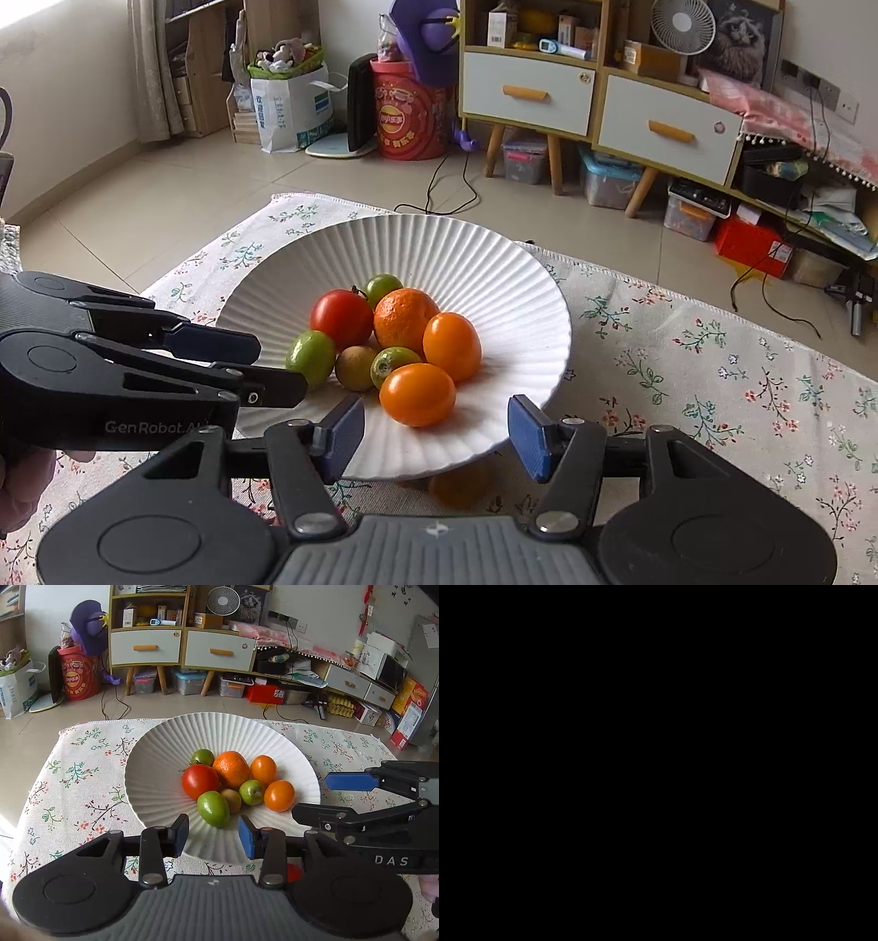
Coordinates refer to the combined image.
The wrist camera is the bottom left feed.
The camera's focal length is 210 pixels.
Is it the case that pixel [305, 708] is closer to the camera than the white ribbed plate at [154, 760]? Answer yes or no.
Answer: No
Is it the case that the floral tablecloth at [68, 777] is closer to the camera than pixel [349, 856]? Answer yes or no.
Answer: No
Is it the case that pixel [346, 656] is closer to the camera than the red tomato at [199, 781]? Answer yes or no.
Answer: No
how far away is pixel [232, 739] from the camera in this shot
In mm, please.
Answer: 270 mm or so.
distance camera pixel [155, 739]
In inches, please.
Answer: It's 9.2 in away.
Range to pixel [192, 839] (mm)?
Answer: Around 159 mm.
